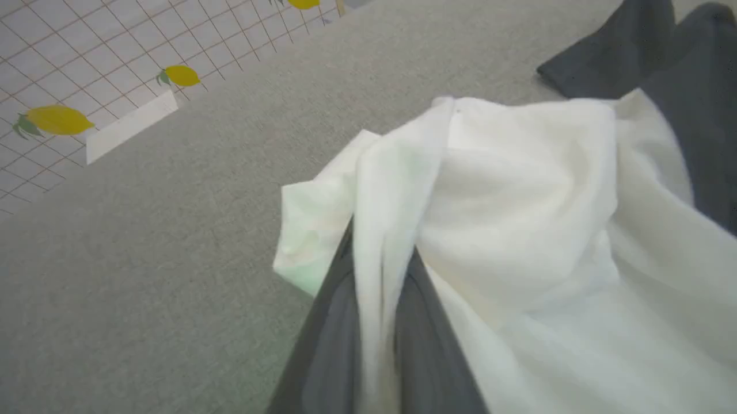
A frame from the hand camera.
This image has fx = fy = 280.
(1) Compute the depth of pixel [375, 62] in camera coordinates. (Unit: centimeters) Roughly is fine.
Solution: 21 centimeters.
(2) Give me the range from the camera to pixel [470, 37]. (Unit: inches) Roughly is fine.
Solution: 8 inches.
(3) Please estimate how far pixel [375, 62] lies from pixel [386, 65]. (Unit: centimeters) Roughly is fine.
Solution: 1 centimeter.
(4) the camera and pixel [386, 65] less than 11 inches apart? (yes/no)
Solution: Yes.
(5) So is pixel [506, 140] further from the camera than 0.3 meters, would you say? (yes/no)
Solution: No.
